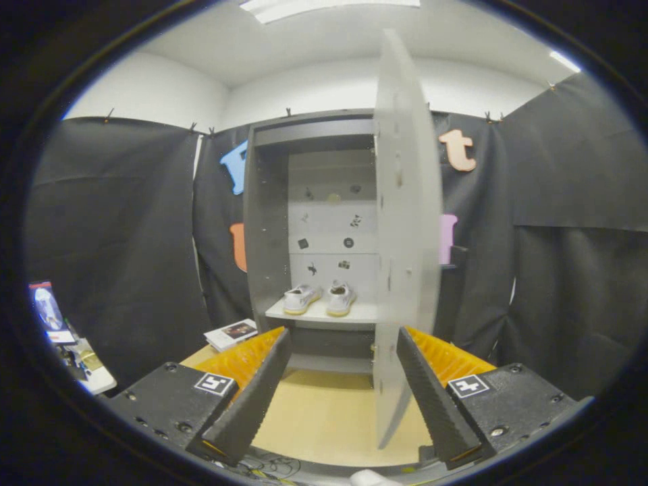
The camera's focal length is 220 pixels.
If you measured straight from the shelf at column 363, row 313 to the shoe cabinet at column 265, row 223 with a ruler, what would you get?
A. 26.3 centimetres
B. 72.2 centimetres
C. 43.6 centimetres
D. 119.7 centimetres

C. 43.6 centimetres

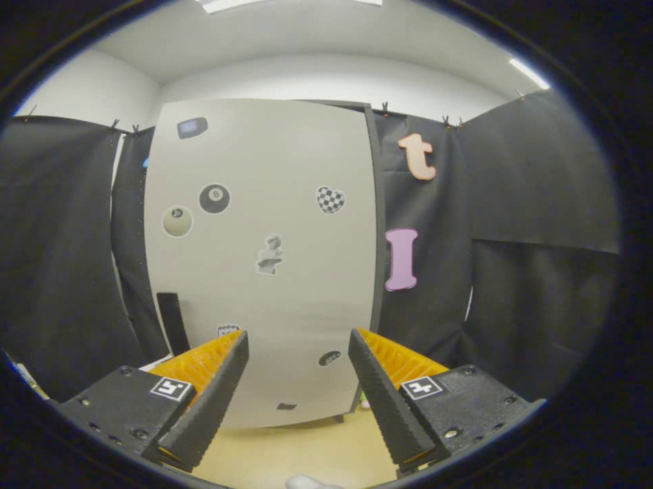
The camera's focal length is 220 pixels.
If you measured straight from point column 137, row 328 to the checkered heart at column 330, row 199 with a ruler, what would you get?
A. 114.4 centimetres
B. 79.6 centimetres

A. 114.4 centimetres

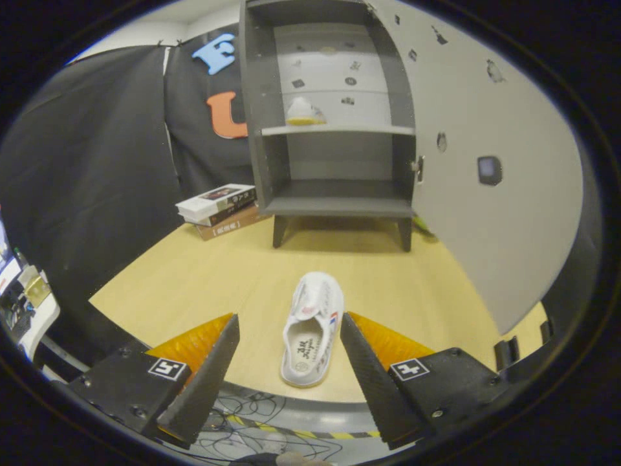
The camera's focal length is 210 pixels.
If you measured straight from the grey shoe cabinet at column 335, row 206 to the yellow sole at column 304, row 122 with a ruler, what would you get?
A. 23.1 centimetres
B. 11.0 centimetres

A. 23.1 centimetres

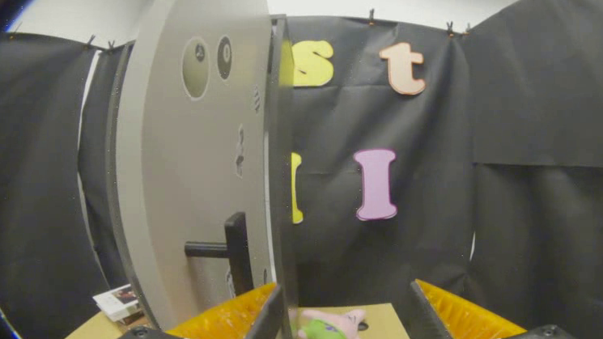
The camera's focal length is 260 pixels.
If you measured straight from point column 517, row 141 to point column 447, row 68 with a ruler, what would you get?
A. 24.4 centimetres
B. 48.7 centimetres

B. 48.7 centimetres

